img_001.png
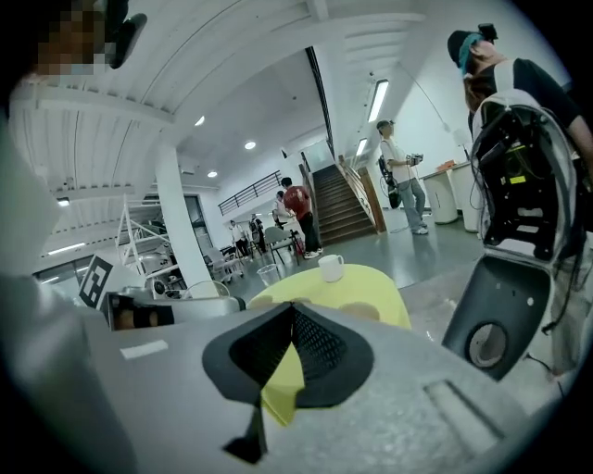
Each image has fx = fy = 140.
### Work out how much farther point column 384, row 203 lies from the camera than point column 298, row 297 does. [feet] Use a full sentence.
Along the optical axis, point column 384, row 203 is offset behind point column 298, row 297 by 11.5 ft.

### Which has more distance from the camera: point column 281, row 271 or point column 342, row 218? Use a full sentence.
Of point column 342, row 218 and point column 281, row 271, the one sitting further away is point column 342, row 218.

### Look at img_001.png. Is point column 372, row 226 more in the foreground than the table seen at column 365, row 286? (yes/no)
No.

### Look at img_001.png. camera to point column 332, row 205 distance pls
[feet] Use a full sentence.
The picture puts point column 332, row 205 at a depth of 12.4 ft.

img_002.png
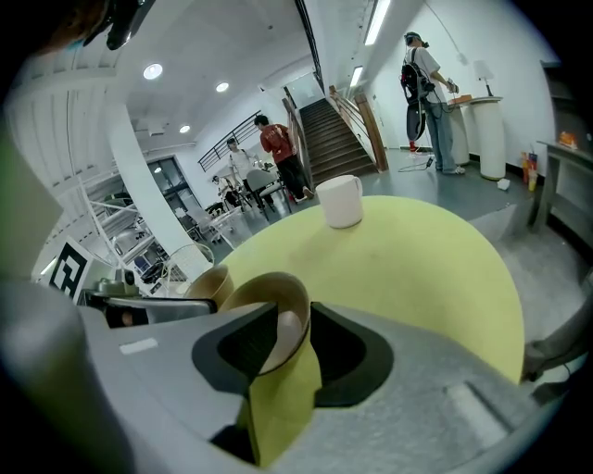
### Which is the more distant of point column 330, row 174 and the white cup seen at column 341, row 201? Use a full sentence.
Ranking point column 330, row 174 and the white cup seen at column 341, row 201 by depth, the farther comes out as point column 330, row 174.

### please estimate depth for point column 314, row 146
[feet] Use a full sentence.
From where the picture was taken, point column 314, row 146 is about 10.1 ft away.

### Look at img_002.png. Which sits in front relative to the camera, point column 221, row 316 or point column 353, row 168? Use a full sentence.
When point column 221, row 316 and point column 353, row 168 are compared by distance to the camera, the closer is point column 221, row 316.

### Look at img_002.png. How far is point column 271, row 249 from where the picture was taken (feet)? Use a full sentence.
Looking through the camera, point column 271, row 249 is about 1.1 ft away.

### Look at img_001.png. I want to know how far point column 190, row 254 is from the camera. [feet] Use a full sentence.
Seen from the camera, point column 190, row 254 lies at a depth of 4.8 ft.

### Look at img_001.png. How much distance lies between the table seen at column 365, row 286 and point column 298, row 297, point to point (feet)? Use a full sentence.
The vector from the table seen at column 365, row 286 to point column 298, row 297 has a length of 0.8 ft.

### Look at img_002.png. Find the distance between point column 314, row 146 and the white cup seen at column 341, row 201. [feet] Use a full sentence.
From point column 314, row 146 to the white cup seen at column 341, row 201 it is 11.7 ft.

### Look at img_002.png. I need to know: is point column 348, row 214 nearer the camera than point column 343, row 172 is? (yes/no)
Yes.

